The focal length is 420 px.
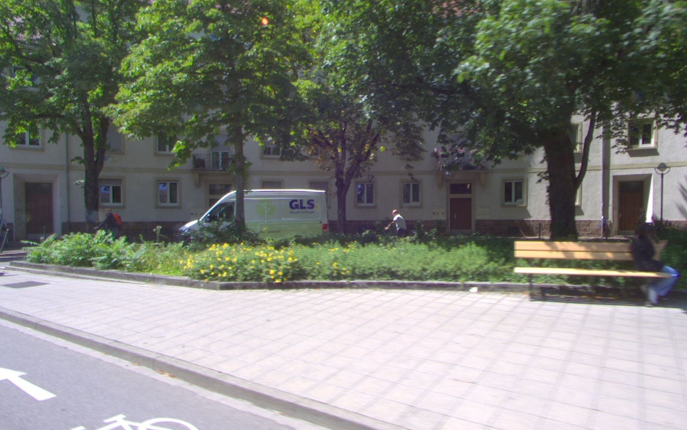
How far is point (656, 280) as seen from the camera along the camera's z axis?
573cm

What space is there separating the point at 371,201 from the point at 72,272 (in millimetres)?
18761

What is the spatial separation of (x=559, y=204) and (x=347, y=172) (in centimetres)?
1357

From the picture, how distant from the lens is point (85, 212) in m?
24.8

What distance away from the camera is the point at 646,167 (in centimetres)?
2224

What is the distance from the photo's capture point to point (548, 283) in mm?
6780

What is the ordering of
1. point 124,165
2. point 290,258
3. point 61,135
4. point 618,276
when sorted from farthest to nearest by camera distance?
point 124,165
point 61,135
point 290,258
point 618,276

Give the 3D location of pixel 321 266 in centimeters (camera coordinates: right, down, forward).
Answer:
(-42, 94, 806)

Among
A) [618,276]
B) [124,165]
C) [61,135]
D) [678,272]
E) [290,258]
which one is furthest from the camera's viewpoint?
[124,165]

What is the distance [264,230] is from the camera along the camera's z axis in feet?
52.9

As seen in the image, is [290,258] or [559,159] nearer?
[290,258]

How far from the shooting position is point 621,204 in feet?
77.0

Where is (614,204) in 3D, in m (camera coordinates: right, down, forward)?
(15.51, -0.57, 23.11)

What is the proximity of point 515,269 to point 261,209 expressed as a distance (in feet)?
36.0

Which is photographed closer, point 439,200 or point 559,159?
point 559,159

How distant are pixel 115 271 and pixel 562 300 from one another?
958 cm

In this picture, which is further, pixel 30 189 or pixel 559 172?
pixel 30 189

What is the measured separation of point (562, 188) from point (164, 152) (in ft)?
75.0

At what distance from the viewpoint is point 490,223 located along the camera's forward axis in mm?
25670

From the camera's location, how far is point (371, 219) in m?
27.3

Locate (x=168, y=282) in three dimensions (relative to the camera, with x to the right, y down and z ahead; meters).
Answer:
(-3.56, 1.34, 8.81)

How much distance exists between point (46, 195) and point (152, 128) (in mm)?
18316

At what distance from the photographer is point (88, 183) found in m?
21.7
